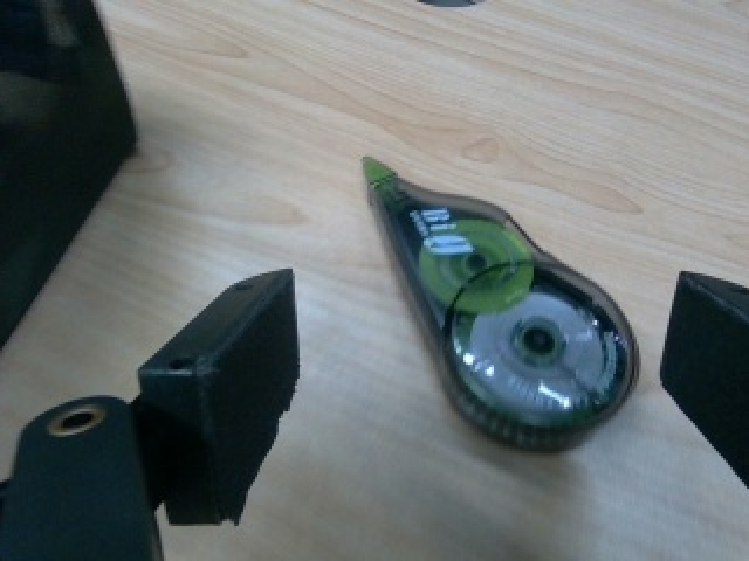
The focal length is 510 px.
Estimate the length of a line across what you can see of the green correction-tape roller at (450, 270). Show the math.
Physical span ≈ 9.3 cm
Endpoints: (368, 188), (601, 421)
Span in pixels = sqrt((601 - 368)^2 + (421 - 188)^2) = 330 px
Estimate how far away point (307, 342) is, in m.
0.135
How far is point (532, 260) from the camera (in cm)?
13.7
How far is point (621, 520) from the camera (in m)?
0.116
